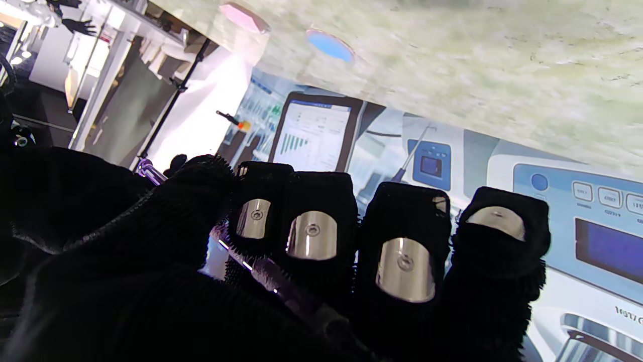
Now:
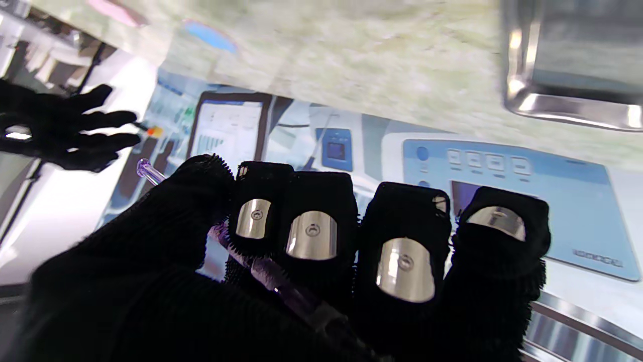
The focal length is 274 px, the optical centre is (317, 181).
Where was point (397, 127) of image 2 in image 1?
[509, 149]
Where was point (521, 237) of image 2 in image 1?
on the gripper
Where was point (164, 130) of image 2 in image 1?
[252, 125]
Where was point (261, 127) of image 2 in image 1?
[348, 132]
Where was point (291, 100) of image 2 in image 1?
[383, 108]
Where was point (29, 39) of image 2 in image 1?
[143, 35]
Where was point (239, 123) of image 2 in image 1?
[326, 126]
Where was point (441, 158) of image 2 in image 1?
[564, 190]
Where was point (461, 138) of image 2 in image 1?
[595, 171]
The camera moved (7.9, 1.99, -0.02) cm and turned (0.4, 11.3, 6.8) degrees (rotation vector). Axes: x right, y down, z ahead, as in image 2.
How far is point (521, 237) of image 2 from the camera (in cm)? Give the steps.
In image 1: it moves with the camera, so can't triangulate
Depth by eye ≈ 7.5 cm
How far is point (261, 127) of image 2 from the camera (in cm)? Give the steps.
In image 1: (348, 132)
Lens distortion: small
With the camera's turn undone = (348, 132) rotated by (-0.4, -11.3, -6.8) degrees = (288, 134)
Shift in x = 288 − 261 = 27 px
Pixels from centre = 288 − 317 = -29 px
Depth = (focal length × move right − pixels from centre × move ahead) ÷ shift = (274 × 7.9 − (-29) × (-0.02)) ÷ 27 = (2164.6 − 0.58) ÷ 27 = 2164.02 ÷ 27 = 80.1 cm
